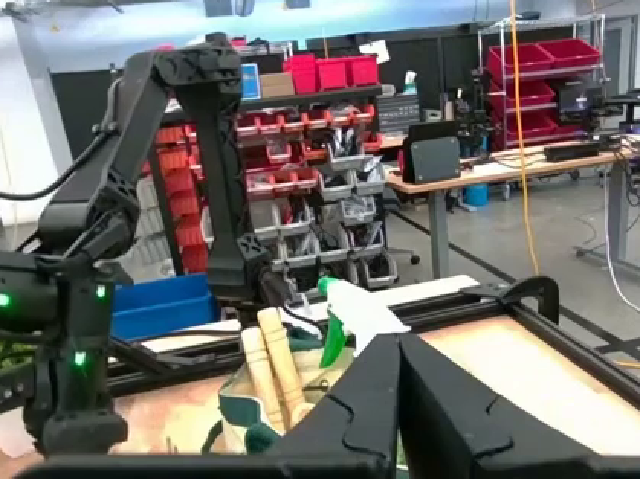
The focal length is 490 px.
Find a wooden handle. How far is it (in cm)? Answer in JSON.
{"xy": [269, 316], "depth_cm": 42.2}
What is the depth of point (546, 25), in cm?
498.8
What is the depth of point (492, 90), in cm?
470.1
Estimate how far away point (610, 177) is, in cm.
274.2
